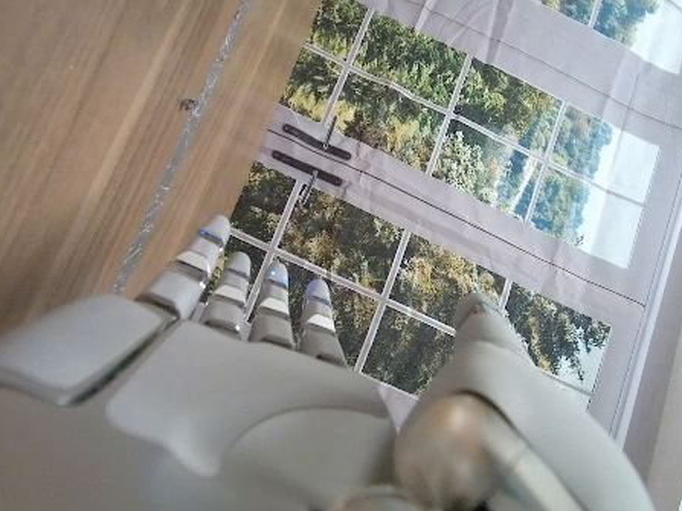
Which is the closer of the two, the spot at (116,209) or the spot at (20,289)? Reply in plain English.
The spot at (20,289) sits closer.
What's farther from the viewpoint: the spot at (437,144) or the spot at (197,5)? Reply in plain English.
My answer is the spot at (437,144).
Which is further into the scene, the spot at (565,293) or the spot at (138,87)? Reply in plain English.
I'd go with the spot at (565,293).
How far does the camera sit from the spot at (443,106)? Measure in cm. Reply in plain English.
It's 61.7 centimeters away.
